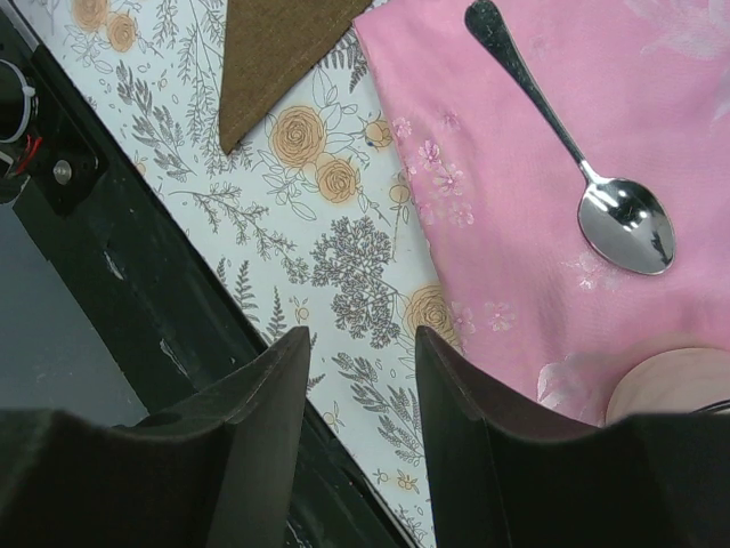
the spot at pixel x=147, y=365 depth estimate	35.8 centimeters.
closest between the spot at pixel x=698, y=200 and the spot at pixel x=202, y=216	The spot at pixel x=698, y=200.
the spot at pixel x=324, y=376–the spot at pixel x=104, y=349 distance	20.6 centimeters.
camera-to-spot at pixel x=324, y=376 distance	30.1 centimeters.
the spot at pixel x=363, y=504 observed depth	30.4 centimeters.
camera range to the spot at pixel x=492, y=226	24.0 centimeters.
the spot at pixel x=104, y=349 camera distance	37.5 centimeters.
